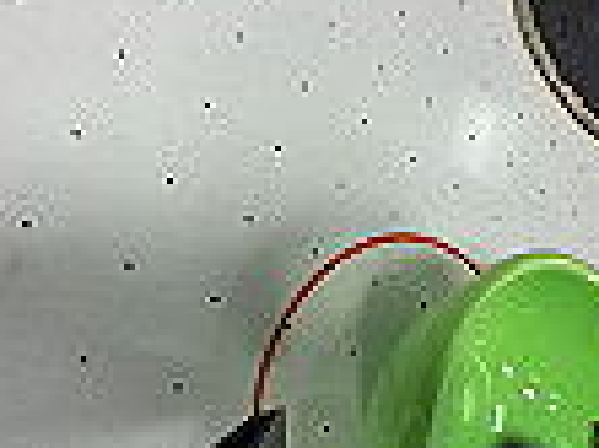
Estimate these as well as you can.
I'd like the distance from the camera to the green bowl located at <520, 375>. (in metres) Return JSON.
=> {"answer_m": 0.182}
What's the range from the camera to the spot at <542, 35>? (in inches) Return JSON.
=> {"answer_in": 8.9}
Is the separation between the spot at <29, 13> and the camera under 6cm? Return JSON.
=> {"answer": false}
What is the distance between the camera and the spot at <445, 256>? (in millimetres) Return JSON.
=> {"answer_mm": 192}
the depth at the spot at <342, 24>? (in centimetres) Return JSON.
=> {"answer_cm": 17.9}
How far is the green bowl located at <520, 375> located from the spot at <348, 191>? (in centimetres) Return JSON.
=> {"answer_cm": 9.8}
